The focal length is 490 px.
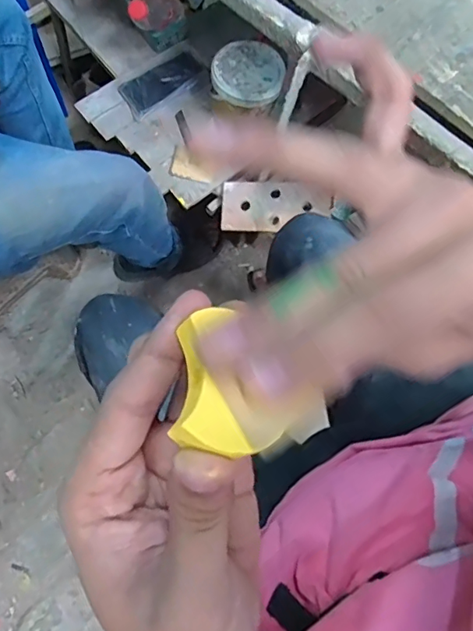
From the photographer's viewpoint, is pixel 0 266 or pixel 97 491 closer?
pixel 97 491

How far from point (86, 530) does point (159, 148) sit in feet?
2.687

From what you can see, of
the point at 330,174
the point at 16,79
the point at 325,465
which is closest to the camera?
the point at 330,174

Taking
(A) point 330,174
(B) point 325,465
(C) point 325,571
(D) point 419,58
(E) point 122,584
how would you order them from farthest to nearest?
(D) point 419,58 → (B) point 325,465 → (C) point 325,571 → (E) point 122,584 → (A) point 330,174

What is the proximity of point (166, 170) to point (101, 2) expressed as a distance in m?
0.435

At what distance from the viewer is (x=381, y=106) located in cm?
17.5

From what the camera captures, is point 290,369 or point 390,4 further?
point 390,4

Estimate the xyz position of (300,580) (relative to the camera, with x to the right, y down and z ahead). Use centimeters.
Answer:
(4.6, 20.3, 42.6)

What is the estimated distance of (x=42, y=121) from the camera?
2.643ft

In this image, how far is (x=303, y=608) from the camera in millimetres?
422

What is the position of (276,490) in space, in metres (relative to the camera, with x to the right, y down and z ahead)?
(0.033, 0.158, 0.492)

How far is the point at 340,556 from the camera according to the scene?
1.374 feet

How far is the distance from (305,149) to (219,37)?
0.961 metres

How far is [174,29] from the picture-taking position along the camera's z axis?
0.931 metres

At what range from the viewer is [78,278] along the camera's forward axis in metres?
1.106

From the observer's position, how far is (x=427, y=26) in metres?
0.611

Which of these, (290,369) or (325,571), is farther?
(325,571)

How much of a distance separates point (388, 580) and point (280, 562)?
0.110m

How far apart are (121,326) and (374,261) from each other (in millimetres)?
440

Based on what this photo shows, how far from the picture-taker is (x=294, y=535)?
445mm

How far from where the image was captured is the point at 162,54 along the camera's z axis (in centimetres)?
94.9

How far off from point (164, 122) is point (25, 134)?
0.263 meters

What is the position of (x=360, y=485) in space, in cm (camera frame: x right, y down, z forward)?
(9.9, 13.6, 44.6)
